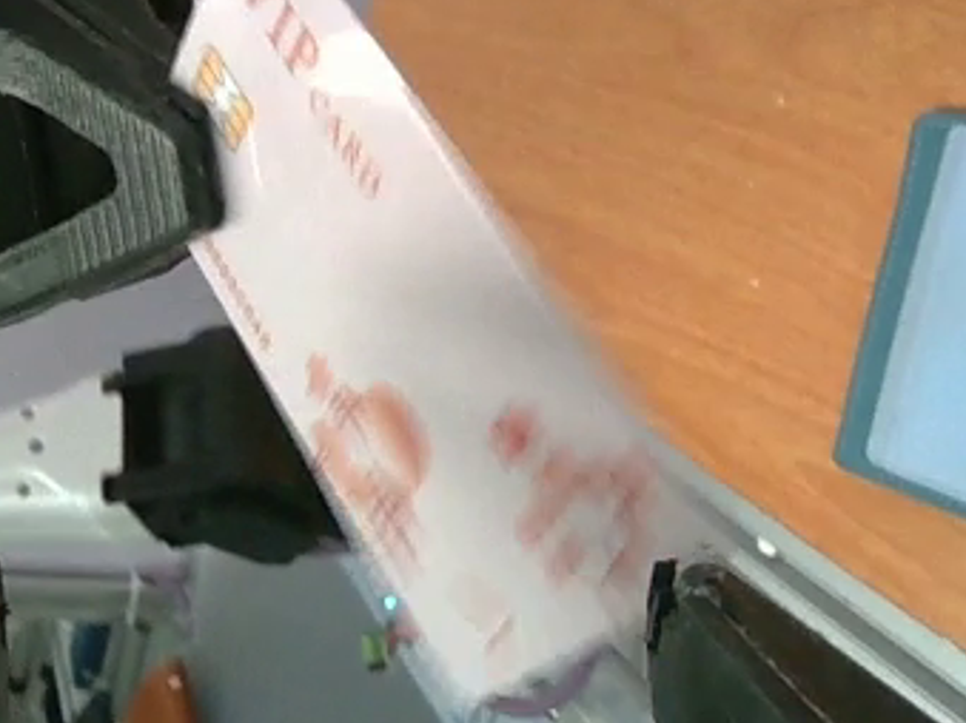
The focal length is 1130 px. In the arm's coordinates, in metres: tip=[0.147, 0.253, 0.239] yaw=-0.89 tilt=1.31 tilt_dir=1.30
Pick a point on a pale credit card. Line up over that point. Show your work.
Pale credit card: at (488, 462)
Going straight down, the gripper lands at: (608, 638)
Error right in the image ≈ -0.006 m
Error up in the image ≈ 0.016 m
Image right, in the arm's axes = (cos(yaw), sin(yaw)) = (cos(-0.89), sin(-0.89)) = (0.629, -0.777)
Image up, in the arm's axes = (-sin(yaw), cos(yaw)) = (0.777, 0.629)
Move = error right × image right + error up × image up = -0.006 × (0.629, -0.777) + 0.016 × (0.777, 0.629) = (0.009, 0.015) m
Goal = tip + move = (0.147, 0.253) + (0.009, 0.015) = (0.156, 0.268) m
Length of the move = √(0.009² + 0.015²) = 0.017 m
Lined up before the move (within 0.02 m)? 0.017 < 0.02, so yes
